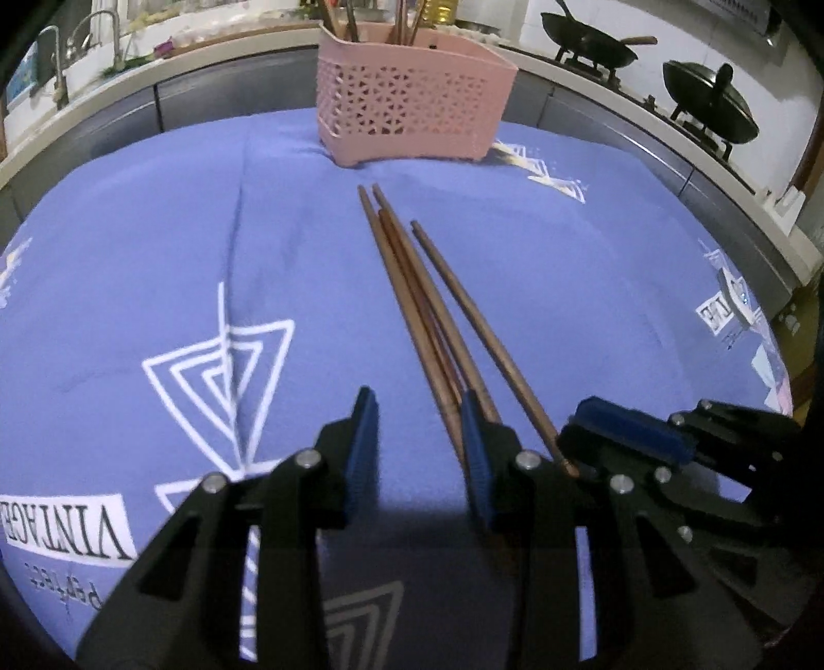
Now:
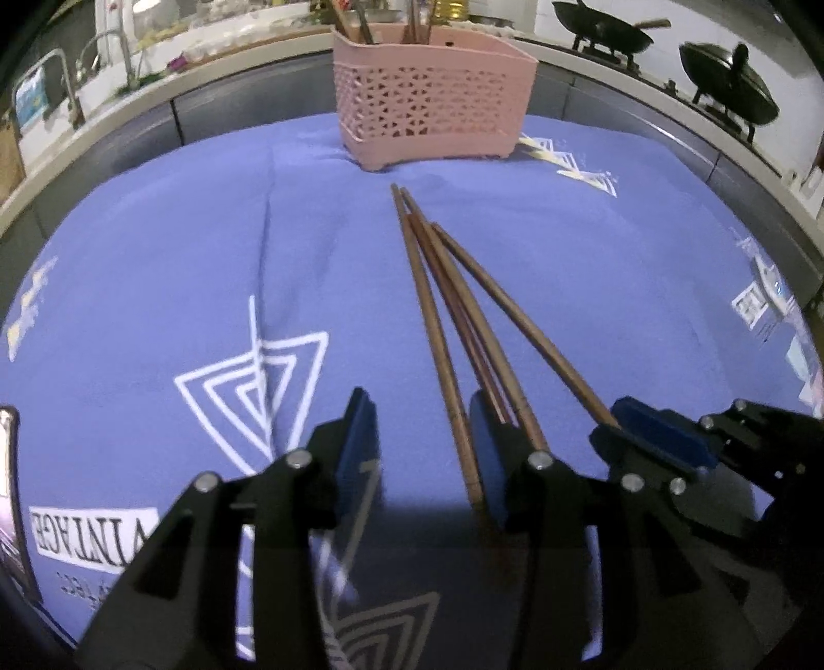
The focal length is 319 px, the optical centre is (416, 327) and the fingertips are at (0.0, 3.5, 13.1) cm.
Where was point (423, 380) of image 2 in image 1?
[385, 372]
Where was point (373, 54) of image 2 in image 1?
[357, 52]
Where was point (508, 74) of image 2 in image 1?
[487, 80]
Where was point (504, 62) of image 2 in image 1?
[485, 67]
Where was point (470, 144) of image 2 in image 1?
[444, 146]
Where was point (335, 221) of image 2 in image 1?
[306, 214]
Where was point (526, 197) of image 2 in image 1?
[494, 199]
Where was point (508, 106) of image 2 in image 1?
[485, 111]
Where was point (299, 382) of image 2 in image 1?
[264, 368]
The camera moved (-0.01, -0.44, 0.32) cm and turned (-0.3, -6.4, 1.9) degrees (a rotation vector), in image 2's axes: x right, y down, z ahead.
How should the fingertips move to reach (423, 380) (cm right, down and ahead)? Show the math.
In image 1: (385, 372)
Lens distortion: small
Corrected for the turn = (385, 372) rotated by (0.3, 6.4, -1.9) degrees = (422, 371)
Parallax in y = 371 − 380 = -9 px, too small to triangulate
Depth by eye ≈ 13.7 cm
Right of the camera = (x − centre x) × depth ÷ focal length = (423 − 416) × 13.7 ÷ 319 = 0.3 cm
Down from the camera = (y − centre y) × depth ÷ focal length = (380 − 327) × 13.7 ÷ 319 = 2.3 cm
Offset = (right, down, depth) − fingertips = (0.3, 2.3, 13.7) − (0.0, 3.5, 13.1) = (0.3, -1.2, 0.6) cm
Between the fingers? maybe
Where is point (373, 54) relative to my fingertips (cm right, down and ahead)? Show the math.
In image 1: (357, 52)
Lens distortion: too large to triangulate
Depth by eye ≈ 15.0 cm
Right of the camera ≈ -2.8 cm
Down from the camera ≈ -17.8 cm
Offset = (right, down, depth) − fingertips = (-2.8, -17.8, 15.0) − (0.0, 3.5, 13.1) = (-2.8, -21.3, 1.9) cm
Between the fingers? no
